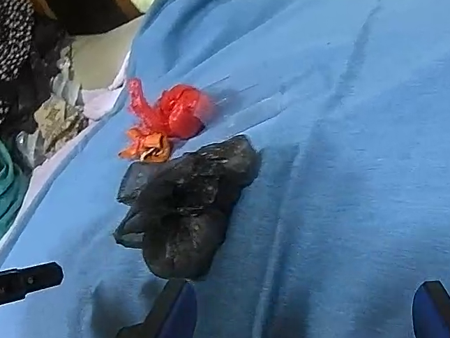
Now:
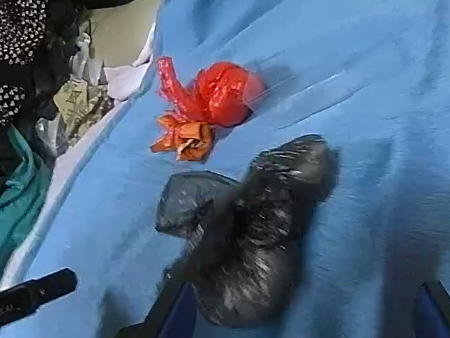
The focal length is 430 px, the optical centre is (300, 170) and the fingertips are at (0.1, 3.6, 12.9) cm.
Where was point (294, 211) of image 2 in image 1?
[221, 187]
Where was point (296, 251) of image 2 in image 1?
[222, 221]
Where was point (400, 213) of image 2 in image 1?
[300, 193]
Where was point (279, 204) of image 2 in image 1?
[208, 180]
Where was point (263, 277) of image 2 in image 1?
[195, 236]
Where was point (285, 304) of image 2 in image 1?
[211, 259]
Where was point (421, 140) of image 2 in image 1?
[321, 140]
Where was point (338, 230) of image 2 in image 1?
[255, 208]
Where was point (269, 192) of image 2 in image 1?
[201, 170]
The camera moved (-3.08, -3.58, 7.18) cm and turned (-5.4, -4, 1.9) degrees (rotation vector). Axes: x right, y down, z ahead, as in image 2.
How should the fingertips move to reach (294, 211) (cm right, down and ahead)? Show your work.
Match in image 1: (221, 187)
Lens distortion: small
Corrected for the turn = (221, 187) rotated by (5.4, 4, -1.9) degrees = (252, 149)
Disparity in y = 149 - 211 = -62 px
Pixels from centre = 149 - 170 = -21 px
Depth = (focal length * move down - pixels from centre * move ahead) / disparity = (430 * (-3.58) - (-21) * 7.18) / (-62) = (-1539.4 - (-150.78)) / (-62) = -1388.62 / (-62) = 22.4 cm
Right of the camera = (x - centre x) * depth / focal length = (294 - 300) * 22.4 / 430 = -0.3 cm
Down from the camera = (y - centre y) * depth / focal length = (211 - 170) * 22.4 / 430 = 2.1 cm
From the fingertips = (right, down, depth) - fingertips = (-0.3, 2.1, 22.4) - (0.1, 3.6, 12.9) = (-0.4, -1.5, 9.5) cm
Would closing now pinch that exact spot? no
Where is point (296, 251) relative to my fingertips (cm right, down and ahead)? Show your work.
Match in image 1: (222, 221)
Lens distortion: small
Corrected for the turn = (222, 221) rotated by (5.4, 4, -1.9) degrees = (254, 182)
Disparity in y = 182 - 251 = -69 px
Pixels from centre = 182 - 170 = 12 px
Depth = (focal length * move down - pixels from centre * move ahead) / disparity = (430 * (-3.58) - 12 * 7.18) / (-69) = (-1539.4 - 86.16) / (-69) = -1625.56 / (-69) = 23.6 cm
Right of the camera = (x - centre x) * depth / focal length = (296 - 300) * 23.6 / 430 = -0.2 cm
Down from the camera = (y - centre y) * depth / focal length = (251 - 170) * 23.6 / 430 = 4.4 cm
From the fingertips = (right, down, depth) - fingertips = (-0.2, 4.4, 23.6) - (0.1, 3.6, 12.9) = (-0.3, 0.8, 10.7) cm
Would closing now pinch that exact spot? no
